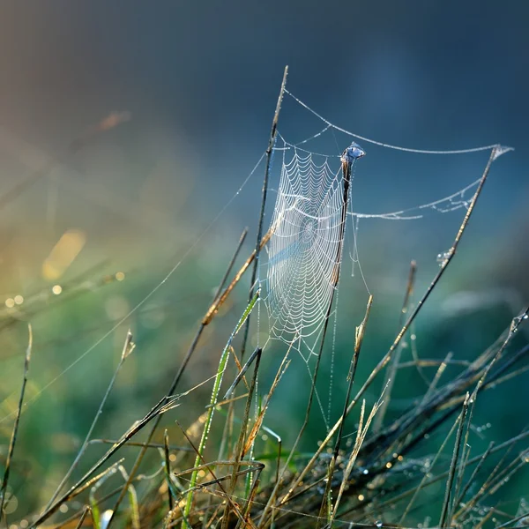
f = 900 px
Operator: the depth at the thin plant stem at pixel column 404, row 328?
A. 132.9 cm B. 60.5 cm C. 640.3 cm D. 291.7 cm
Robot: B
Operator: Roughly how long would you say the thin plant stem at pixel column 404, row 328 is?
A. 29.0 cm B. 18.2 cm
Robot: A
